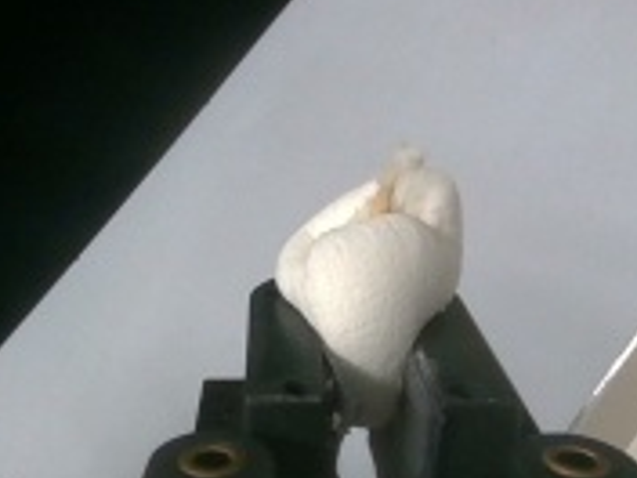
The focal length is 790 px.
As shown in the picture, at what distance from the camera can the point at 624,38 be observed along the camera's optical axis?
1.076ft

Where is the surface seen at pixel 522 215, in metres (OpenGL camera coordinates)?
(0.075, 0.008, -0.298)

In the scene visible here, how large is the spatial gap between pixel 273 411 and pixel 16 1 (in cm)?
80.4

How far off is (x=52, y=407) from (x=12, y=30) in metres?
0.524

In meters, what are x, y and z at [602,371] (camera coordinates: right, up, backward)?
(0.086, -0.040, -0.241)

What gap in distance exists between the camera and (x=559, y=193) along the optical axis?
295 millimetres

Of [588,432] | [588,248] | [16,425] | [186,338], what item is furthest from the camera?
[16,425]

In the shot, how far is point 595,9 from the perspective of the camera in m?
0.348

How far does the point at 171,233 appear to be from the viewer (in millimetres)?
423

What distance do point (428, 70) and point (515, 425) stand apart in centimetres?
32.7

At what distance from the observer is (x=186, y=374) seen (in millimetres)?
344

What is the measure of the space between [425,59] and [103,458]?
242mm

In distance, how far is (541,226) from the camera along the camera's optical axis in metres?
0.290

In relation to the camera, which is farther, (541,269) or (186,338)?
(186,338)

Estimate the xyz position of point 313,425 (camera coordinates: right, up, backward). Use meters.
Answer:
(-0.001, -0.019, -0.079)

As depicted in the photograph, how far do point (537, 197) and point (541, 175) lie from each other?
11 mm

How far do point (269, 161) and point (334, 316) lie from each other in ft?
1.077

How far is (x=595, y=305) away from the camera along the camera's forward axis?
10.12 inches

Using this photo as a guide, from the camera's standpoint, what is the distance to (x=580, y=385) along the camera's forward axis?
9.52 inches

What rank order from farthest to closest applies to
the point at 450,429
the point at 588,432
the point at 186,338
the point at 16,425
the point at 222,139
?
the point at 222,139, the point at 16,425, the point at 186,338, the point at 588,432, the point at 450,429

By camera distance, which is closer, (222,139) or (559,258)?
(559,258)

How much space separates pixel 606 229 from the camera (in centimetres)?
27.4
